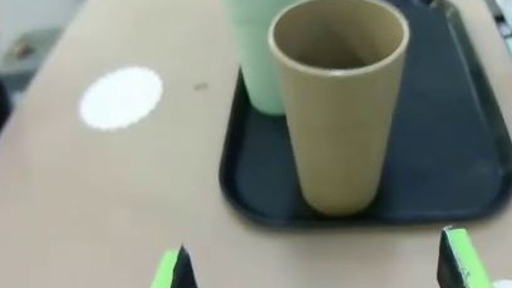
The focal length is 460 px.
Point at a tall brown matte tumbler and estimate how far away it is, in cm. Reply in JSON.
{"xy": [336, 47], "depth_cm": 32.5}
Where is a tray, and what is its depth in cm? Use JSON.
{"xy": [451, 167], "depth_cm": 38.8}
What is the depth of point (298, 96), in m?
0.276
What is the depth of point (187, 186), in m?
0.402
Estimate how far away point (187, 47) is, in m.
0.555
